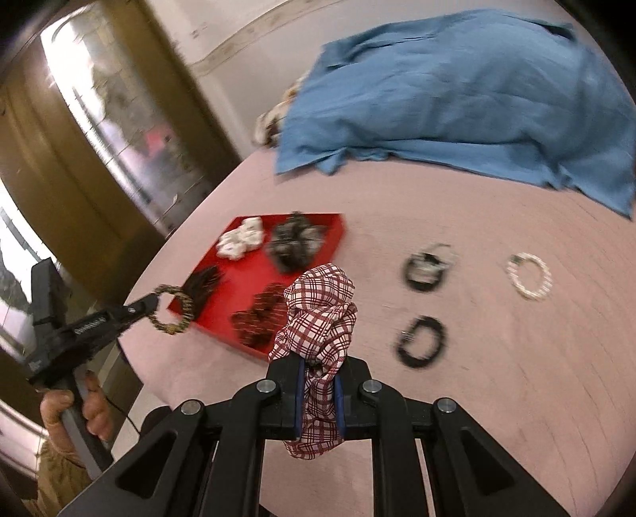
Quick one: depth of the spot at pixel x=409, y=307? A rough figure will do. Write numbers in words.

Twenty-seven centimetres

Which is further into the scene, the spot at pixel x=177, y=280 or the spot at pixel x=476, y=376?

The spot at pixel x=177, y=280

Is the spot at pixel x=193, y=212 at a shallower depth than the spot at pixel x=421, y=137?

Nope

